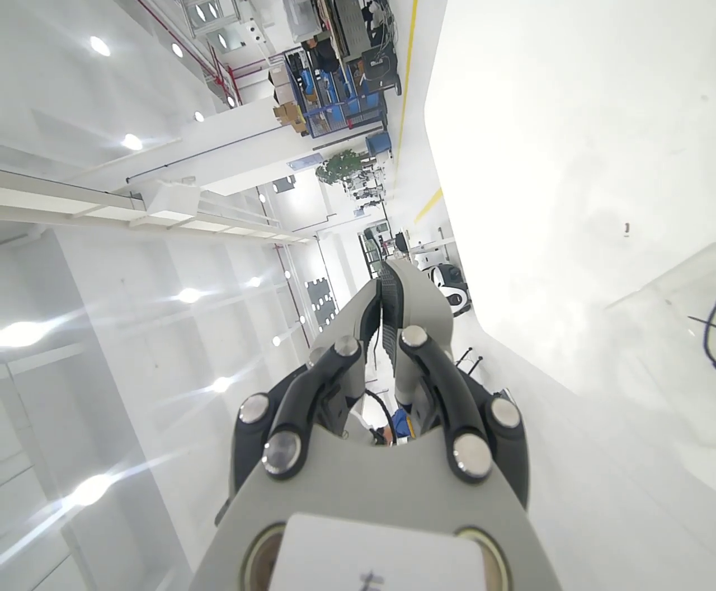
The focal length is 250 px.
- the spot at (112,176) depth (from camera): 13.4 feet.
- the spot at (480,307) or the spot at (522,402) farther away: The spot at (522,402).
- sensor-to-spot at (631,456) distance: 3.9 feet.
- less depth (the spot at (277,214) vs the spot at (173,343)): The spot at (173,343).
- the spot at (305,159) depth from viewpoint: 15.5 feet.
